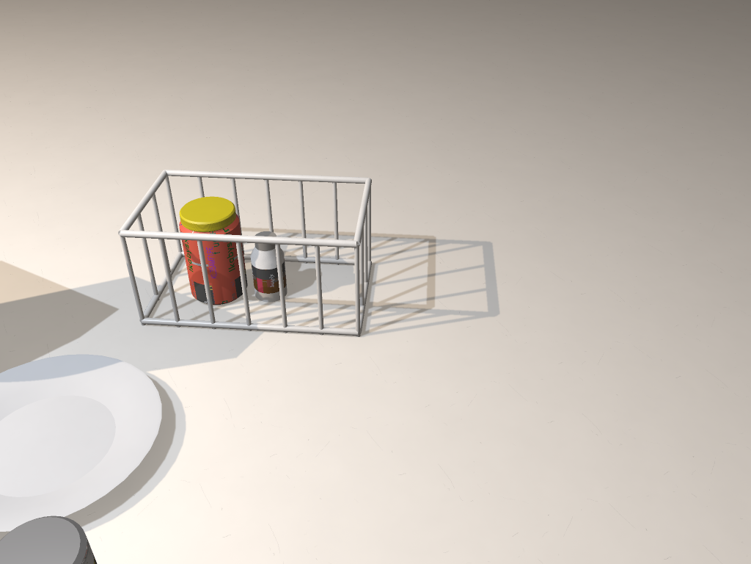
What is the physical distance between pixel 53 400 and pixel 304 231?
1.319ft

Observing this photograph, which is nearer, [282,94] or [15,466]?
[15,466]

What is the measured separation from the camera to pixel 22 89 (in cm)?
165.1

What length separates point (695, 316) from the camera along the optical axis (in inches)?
37.37

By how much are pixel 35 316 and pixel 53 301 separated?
0.04 m

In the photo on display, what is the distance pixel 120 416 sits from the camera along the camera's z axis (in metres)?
0.79

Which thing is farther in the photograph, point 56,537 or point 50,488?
point 50,488

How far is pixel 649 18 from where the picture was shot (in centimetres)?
217.0

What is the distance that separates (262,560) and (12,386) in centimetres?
38.6

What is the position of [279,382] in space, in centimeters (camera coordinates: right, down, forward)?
(-11.6, 12.1, 84.3)

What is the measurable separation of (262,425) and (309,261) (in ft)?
1.07

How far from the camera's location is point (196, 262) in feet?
3.03

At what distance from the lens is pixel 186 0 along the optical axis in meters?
2.34

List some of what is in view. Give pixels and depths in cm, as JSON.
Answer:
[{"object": "jar", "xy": [216, 253], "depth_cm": 91.4}]

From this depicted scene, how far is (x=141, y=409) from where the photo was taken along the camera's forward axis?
2.578 ft

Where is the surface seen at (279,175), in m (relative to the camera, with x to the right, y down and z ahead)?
(-0.133, -0.148, 0.970)

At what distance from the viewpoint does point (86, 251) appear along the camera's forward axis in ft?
3.54

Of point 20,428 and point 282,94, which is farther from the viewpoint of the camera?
point 282,94
